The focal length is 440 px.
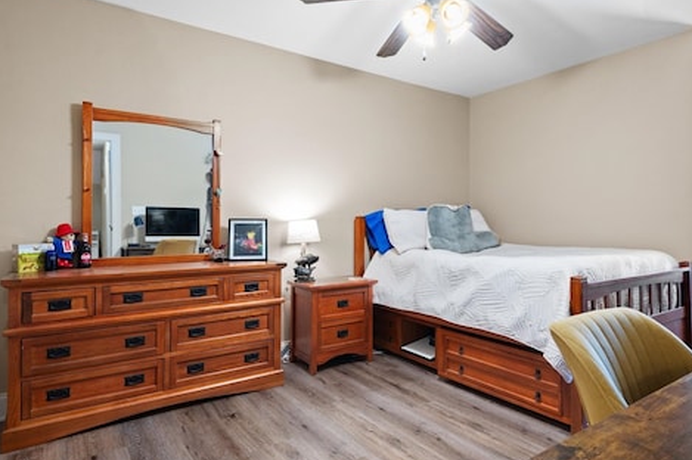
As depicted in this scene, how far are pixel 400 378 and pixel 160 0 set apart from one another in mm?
2996

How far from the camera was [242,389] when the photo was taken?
2.89 metres

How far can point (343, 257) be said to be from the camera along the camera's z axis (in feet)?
13.1

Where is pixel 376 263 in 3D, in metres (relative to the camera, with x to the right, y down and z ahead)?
(0.28, 0.28, 3.78)

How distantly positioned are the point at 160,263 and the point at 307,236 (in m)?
1.05

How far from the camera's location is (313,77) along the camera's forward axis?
3820 mm

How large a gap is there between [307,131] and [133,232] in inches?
60.9

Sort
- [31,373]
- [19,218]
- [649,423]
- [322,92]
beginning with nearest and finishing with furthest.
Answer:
[649,423]
[31,373]
[19,218]
[322,92]

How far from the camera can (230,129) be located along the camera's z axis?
3465 mm

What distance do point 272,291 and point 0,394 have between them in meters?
1.61

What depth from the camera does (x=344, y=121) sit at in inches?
157

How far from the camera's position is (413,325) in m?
3.63

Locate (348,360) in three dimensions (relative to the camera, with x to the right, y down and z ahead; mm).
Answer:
(38, 1038, 3522)

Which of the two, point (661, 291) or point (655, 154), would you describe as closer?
point (661, 291)

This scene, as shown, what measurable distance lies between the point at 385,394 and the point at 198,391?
1.14m

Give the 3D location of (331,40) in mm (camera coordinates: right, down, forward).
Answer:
(-100, -1475, 3449)

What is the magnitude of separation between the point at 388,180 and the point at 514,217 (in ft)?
4.43

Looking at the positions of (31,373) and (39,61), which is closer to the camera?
(31,373)

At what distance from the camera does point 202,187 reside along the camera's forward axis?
334 cm

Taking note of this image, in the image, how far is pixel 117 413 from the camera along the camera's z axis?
8.30 feet

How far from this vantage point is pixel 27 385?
7.73 ft

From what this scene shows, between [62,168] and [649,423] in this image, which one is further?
[62,168]

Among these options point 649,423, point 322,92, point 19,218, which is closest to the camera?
point 649,423
